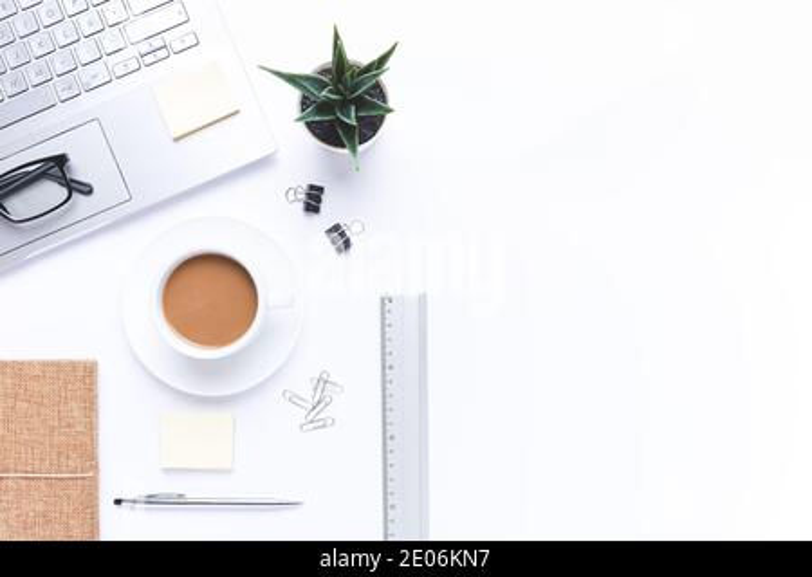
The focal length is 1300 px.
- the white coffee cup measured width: 7.9 centimetres
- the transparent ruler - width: 3.3 centimetres
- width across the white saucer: 13.3 centimetres
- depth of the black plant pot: 94.1 centimetres
